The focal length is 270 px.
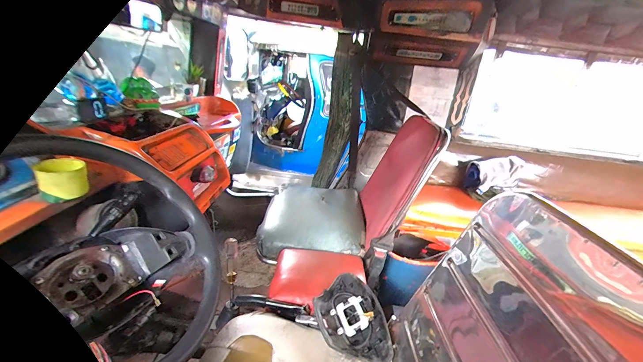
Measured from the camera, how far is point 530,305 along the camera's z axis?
0.377 metres

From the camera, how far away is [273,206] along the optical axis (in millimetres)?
1236

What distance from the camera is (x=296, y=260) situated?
0.912 meters

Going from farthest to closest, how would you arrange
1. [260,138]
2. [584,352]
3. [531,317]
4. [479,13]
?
[260,138] → [479,13] → [531,317] → [584,352]

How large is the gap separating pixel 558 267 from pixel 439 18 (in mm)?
1159

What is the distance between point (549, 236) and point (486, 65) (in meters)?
1.278

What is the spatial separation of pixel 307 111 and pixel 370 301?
2.276 meters

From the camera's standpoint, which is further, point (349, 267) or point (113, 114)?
point (349, 267)

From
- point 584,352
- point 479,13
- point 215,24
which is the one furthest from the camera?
point 479,13

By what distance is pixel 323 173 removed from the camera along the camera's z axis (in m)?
1.625

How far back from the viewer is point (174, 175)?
62.0cm

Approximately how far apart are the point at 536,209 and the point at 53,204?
786mm

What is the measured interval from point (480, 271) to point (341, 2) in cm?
116.3

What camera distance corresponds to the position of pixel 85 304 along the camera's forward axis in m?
0.383

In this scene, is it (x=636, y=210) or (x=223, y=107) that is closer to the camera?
(x=223, y=107)

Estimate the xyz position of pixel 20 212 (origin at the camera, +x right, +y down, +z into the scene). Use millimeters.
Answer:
(-481, 50, 438)

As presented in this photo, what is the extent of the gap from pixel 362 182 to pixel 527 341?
4.126 feet

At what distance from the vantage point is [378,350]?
2.148 ft

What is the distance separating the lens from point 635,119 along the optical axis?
1.408m

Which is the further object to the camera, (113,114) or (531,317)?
(113,114)

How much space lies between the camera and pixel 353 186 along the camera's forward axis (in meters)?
1.614

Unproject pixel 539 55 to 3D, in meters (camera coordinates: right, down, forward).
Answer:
(1.086, -0.626, 1.364)

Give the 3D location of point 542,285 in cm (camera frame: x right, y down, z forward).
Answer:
(30.3, 14.3, 37.4)
